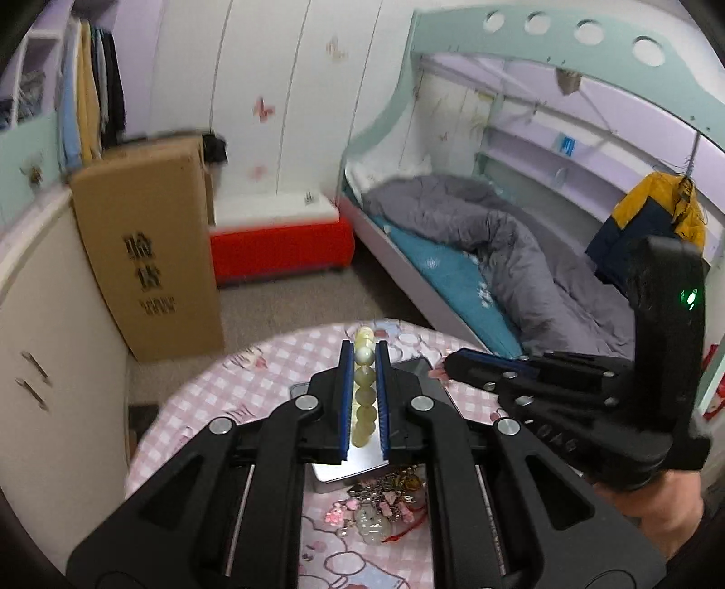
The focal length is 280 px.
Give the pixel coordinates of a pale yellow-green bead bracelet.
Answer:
[365, 390]

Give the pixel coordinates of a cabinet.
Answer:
(50,363)

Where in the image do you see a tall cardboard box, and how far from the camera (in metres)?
(150, 254), 0.680 metres

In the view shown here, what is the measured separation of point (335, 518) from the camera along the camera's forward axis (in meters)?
0.185

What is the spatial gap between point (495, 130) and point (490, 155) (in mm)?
215

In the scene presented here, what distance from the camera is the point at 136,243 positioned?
0.631 metres

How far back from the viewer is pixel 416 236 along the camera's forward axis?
1.245 metres

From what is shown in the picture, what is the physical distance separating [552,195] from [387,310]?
131.9 cm

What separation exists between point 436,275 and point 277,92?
3.816 feet

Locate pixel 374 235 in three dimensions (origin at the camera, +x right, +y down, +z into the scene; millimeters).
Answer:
(46, -211, 1336)

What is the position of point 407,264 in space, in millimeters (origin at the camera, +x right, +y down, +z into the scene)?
(175, -62, 1132)

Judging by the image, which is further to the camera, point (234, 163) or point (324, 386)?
point (234, 163)

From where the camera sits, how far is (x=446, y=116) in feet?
5.253

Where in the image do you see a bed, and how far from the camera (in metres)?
(499,258), 1.036 metres

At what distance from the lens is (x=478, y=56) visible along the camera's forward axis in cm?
86.6

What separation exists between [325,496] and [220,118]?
1.480 m

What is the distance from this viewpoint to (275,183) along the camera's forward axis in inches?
56.71

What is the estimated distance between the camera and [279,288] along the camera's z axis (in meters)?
1.432

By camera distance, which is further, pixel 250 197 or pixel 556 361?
pixel 250 197

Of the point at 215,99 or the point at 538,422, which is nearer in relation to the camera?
the point at 538,422

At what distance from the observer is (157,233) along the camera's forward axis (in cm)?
66.1
